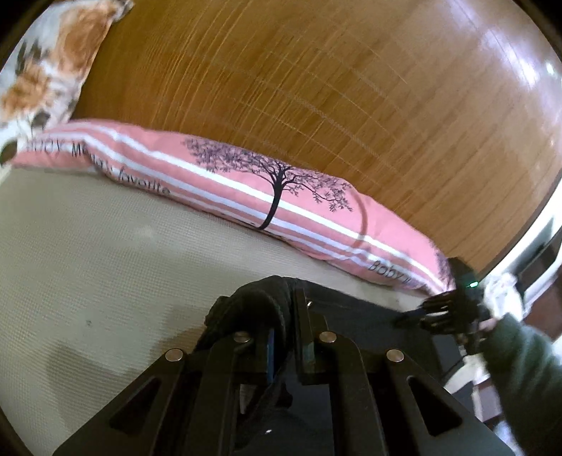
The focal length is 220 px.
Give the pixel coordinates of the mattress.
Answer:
(85, 263)

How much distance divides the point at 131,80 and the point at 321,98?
1.167 ft

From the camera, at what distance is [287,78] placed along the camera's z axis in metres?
0.311

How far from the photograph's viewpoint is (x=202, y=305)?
19.3 cm

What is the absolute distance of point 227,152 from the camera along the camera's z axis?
0.265 m

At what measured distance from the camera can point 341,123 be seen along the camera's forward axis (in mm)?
368

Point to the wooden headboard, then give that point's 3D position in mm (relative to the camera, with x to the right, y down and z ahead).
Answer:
(353,84), at (126, -255, 313)

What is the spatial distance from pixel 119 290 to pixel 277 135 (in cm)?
35.6

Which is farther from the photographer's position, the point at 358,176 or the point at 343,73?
the point at 358,176

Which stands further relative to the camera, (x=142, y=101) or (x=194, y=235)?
(x=142, y=101)

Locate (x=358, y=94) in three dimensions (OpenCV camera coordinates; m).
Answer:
(0.138, -0.243, 0.325)

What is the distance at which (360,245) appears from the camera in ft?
1.007

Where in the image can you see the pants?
(256,305)

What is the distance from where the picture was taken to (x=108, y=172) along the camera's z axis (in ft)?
0.652

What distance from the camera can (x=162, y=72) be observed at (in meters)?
0.271

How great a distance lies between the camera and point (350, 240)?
0.995 feet

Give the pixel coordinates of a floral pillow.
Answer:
(50,67)

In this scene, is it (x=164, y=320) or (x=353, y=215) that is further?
(x=353, y=215)

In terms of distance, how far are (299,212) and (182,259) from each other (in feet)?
0.491

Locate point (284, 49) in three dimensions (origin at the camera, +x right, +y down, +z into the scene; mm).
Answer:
(5, -293, 272)

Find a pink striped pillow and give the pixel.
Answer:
(245, 188)

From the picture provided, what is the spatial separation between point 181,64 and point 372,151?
40.2 cm
